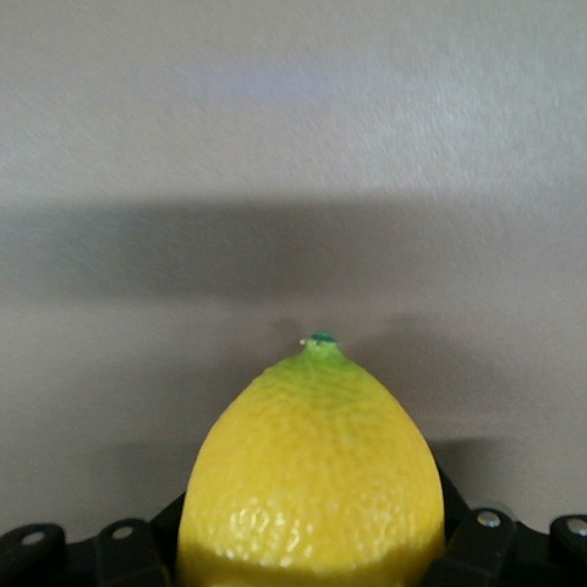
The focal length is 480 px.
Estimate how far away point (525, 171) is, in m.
0.13
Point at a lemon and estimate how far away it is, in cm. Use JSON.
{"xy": [313, 488], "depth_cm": 9.2}
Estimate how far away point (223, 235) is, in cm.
13.7
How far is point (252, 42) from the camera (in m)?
0.13
